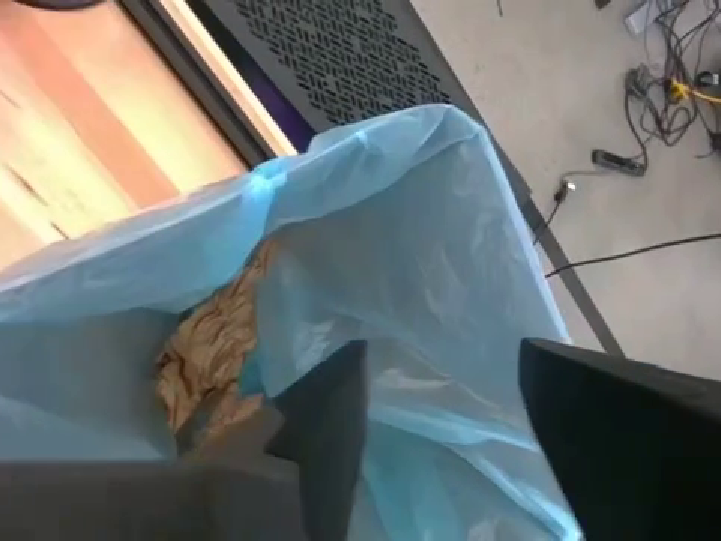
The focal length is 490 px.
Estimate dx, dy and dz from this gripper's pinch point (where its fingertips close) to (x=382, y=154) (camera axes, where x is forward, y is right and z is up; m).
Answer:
(0.079, -0.010, 0.064)

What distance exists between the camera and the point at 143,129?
364 millimetres

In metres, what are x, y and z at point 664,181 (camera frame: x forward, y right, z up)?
(2.055, 1.353, 0.398)

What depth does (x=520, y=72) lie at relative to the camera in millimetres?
1672

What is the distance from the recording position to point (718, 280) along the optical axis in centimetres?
224.5

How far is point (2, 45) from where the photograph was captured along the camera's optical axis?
0.329 m

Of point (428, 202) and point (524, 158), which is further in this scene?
point (524, 158)

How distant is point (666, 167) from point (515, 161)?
936mm

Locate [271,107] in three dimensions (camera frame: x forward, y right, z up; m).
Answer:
(0.612, -0.110, 0.202)

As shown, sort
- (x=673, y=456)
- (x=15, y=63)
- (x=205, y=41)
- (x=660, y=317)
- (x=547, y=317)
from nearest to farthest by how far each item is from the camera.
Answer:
1. (x=673, y=456)
2. (x=547, y=317)
3. (x=15, y=63)
4. (x=205, y=41)
5. (x=660, y=317)

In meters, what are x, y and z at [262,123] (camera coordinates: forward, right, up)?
(0.393, -0.077, 0.116)

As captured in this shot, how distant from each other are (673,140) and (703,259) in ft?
1.921

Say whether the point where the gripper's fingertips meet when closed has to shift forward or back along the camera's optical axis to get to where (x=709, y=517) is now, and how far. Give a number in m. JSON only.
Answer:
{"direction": "back", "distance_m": 0.064}

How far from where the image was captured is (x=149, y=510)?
0.038m

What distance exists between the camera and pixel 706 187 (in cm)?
222.0

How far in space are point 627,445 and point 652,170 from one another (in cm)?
236.1

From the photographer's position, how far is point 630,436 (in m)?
0.061

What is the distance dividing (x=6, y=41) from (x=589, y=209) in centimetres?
185.5

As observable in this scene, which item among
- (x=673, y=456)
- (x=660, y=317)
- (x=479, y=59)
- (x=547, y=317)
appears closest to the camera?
(x=673, y=456)

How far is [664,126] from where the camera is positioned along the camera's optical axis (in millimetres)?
2066

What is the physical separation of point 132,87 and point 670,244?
2305 millimetres

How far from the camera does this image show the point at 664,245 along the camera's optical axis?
204.0 cm

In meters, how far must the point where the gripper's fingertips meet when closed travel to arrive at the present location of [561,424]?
0.032

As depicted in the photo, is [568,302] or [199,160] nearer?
[199,160]

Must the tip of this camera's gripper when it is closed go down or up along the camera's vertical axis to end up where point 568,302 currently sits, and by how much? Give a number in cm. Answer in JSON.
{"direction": "down", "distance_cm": 10.0}

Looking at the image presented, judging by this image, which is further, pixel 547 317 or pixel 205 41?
pixel 205 41

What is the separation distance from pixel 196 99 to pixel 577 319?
168.7 centimetres
